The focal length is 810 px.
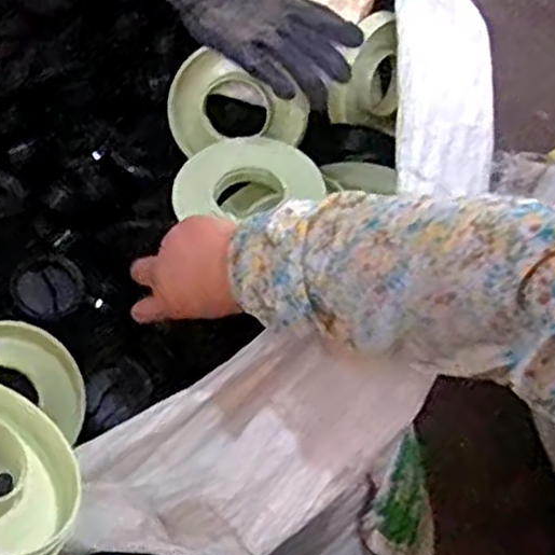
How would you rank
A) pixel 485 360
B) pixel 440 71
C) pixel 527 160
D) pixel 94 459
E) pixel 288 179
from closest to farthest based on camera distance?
pixel 485 360
pixel 94 459
pixel 440 71
pixel 288 179
pixel 527 160

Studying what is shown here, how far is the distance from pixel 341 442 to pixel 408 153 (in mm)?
224

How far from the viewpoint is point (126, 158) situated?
76.5 centimetres

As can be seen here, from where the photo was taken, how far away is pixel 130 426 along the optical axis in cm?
59.4

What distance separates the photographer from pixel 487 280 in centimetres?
40.5

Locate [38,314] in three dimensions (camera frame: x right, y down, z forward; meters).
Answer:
(-0.219, 0.034, 0.729)

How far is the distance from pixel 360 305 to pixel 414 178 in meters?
0.175

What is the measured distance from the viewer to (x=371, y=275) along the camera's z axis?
18.09 inches

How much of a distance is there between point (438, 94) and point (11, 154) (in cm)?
38.8

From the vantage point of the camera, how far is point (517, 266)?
0.392 m

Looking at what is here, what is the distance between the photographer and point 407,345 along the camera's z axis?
1.592ft

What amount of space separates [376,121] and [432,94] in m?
0.154

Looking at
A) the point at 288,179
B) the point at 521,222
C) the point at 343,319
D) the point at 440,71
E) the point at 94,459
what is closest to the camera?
the point at 521,222

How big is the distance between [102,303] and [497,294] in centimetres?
43.2

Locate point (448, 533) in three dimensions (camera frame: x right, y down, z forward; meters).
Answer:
(0.189, 0.285, 0.962)

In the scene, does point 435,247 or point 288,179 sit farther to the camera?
point 288,179

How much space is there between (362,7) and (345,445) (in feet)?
1.410

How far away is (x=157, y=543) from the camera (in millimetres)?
500

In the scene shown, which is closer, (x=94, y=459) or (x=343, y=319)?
(x=343, y=319)

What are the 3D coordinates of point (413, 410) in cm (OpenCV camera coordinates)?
(9.0, 8.7, 56.4)

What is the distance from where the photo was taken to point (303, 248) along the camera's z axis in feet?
1.612

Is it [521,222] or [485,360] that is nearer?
[521,222]

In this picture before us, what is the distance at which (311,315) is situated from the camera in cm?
50.5
